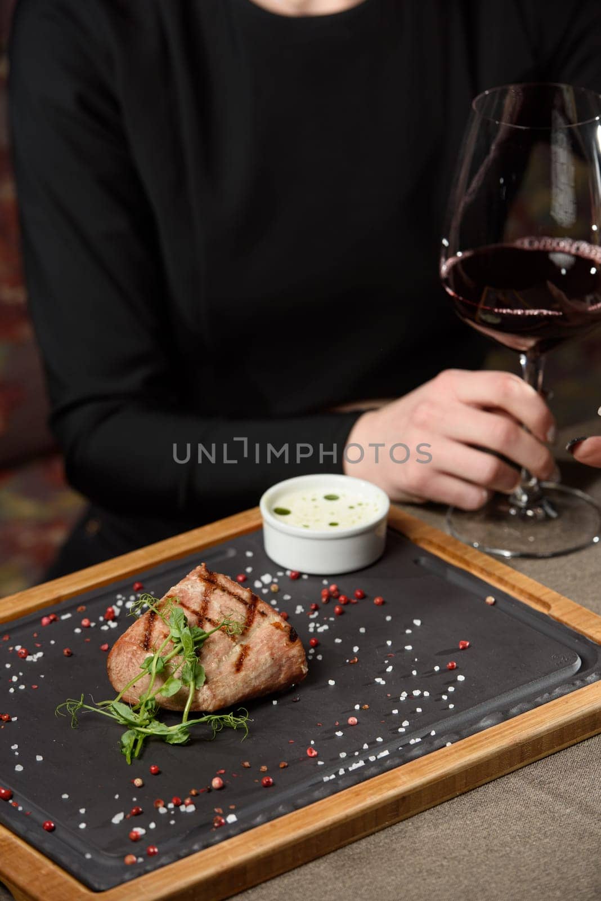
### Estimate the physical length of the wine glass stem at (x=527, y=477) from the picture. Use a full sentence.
End to end, the wine glass stem at (x=527, y=477) spans about 3.8 inches.

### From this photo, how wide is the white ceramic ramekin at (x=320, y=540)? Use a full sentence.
The white ceramic ramekin at (x=320, y=540) is approximately 2.8 inches in width.

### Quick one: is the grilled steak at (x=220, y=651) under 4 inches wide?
Yes.

